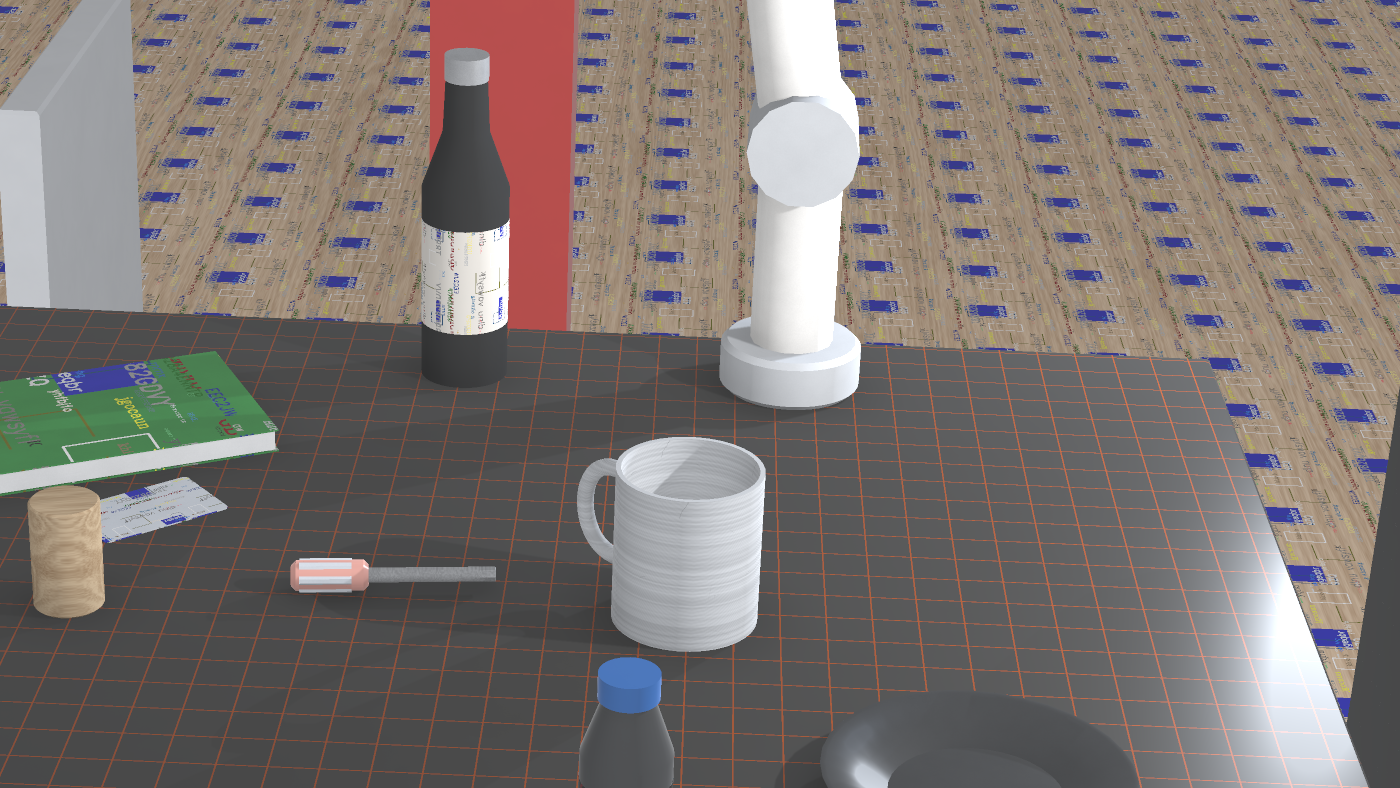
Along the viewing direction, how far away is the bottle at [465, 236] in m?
about 1.91 meters
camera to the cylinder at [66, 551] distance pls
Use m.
about 1.62 meters
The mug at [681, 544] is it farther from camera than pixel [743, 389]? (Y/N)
N
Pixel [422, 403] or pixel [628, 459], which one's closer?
pixel [628, 459]
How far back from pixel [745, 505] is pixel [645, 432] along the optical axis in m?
about 0.29 meters
